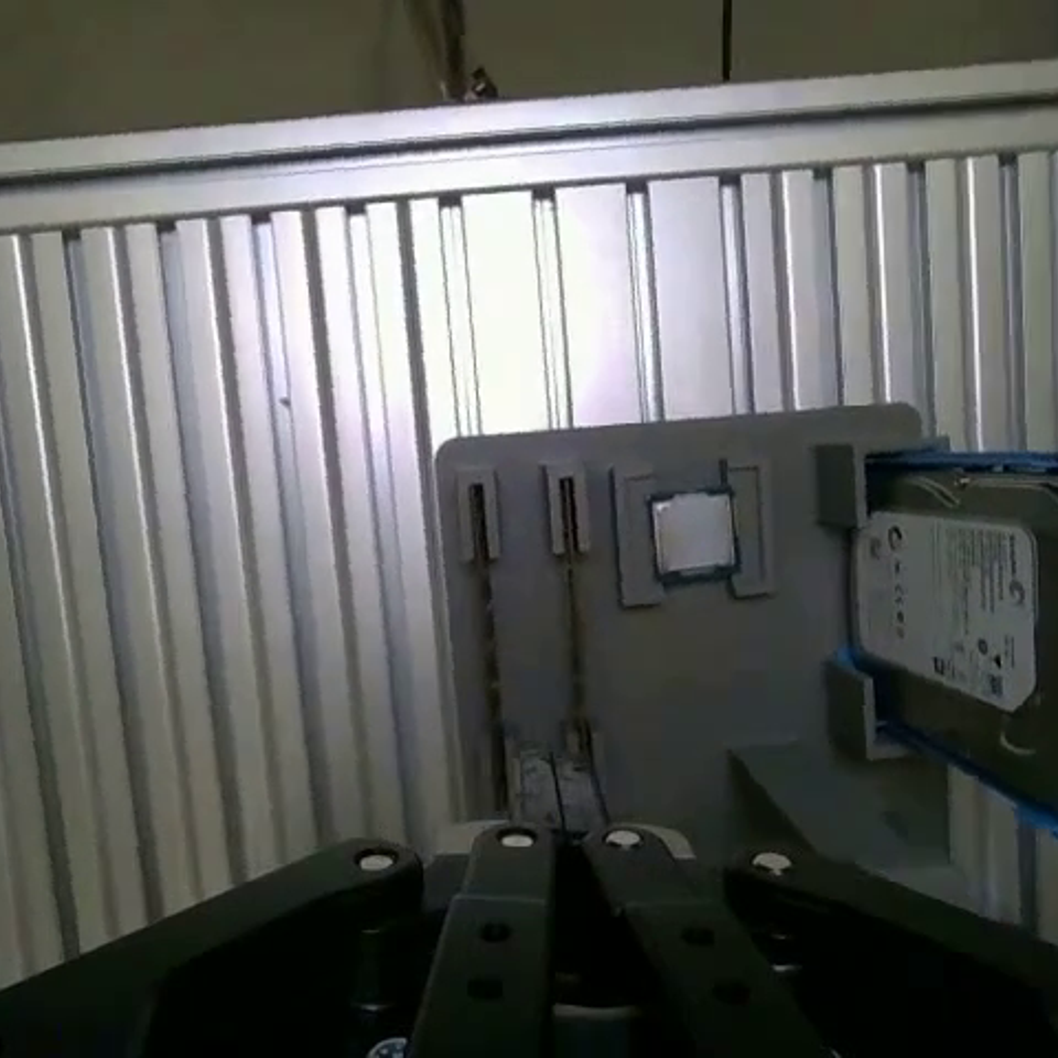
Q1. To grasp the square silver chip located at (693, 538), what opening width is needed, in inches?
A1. 1.3 inches

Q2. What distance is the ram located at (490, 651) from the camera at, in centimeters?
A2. 37.1 centimeters

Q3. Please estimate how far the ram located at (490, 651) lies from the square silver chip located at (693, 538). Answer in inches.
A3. 3.8 inches

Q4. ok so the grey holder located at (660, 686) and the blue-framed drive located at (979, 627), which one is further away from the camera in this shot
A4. the grey holder

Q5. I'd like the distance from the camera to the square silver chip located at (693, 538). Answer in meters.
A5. 0.358 meters

